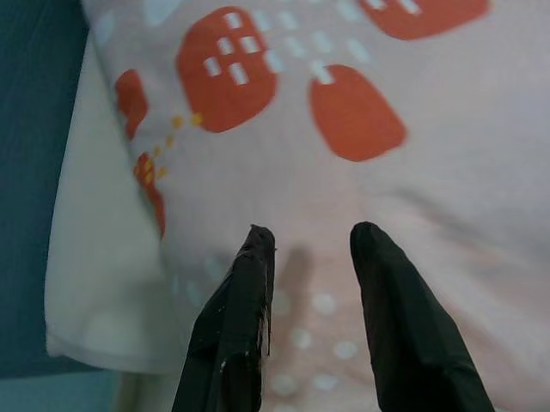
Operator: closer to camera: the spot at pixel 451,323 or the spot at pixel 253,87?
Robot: the spot at pixel 451,323
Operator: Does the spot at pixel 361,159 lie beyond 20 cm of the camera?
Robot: nope
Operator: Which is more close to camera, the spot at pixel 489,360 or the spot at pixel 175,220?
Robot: the spot at pixel 489,360
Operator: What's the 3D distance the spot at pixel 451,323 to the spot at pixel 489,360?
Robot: 10.5 cm
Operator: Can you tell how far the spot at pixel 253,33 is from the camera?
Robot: 19.3 cm
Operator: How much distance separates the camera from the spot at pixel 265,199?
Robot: 16.8 cm
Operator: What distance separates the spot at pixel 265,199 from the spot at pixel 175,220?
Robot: 5.9 cm
